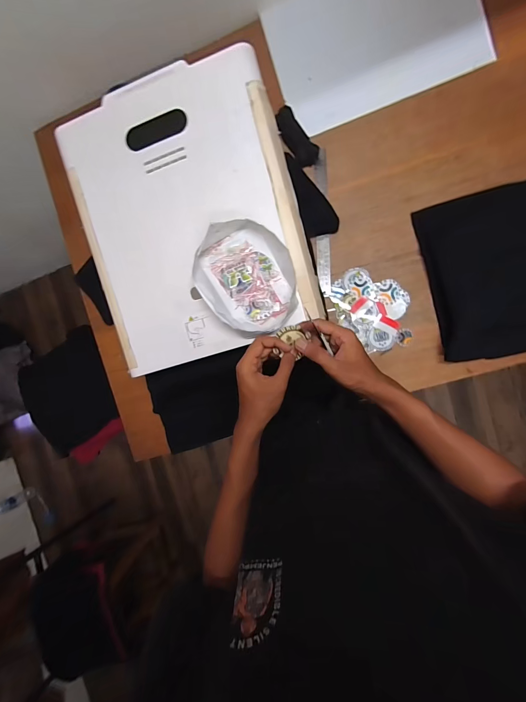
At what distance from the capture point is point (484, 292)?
819 mm

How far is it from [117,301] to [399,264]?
1.995ft

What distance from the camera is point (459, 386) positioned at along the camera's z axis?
140.7 cm

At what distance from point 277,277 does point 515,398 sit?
1.452 m

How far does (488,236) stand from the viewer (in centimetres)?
77.6

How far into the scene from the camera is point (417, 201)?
0.676m

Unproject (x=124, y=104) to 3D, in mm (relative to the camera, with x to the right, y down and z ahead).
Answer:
(-259, -461, 583)

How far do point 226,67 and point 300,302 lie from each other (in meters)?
0.425

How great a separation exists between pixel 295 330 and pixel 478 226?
0.659 meters

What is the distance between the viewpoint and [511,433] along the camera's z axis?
1401mm

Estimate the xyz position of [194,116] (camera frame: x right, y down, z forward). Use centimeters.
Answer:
(-12.4, -42.3, 56.4)

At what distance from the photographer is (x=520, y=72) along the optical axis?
667 millimetres

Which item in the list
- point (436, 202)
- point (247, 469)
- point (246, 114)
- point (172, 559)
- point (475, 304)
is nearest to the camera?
point (247, 469)

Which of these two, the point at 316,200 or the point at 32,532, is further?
the point at 32,532

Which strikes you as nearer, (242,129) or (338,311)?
(242,129)

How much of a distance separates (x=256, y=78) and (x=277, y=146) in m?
0.120

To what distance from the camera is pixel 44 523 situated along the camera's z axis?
5.669 feet

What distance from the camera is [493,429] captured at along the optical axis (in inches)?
55.48

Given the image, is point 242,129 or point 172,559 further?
point 172,559

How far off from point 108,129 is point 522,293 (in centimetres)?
99.5

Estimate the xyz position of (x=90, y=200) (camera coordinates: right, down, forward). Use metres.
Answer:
(-0.333, -0.290, 0.592)

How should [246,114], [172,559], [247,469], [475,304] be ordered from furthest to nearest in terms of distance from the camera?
[172,559] > [475,304] > [246,114] > [247,469]

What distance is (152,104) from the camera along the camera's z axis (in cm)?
57.3
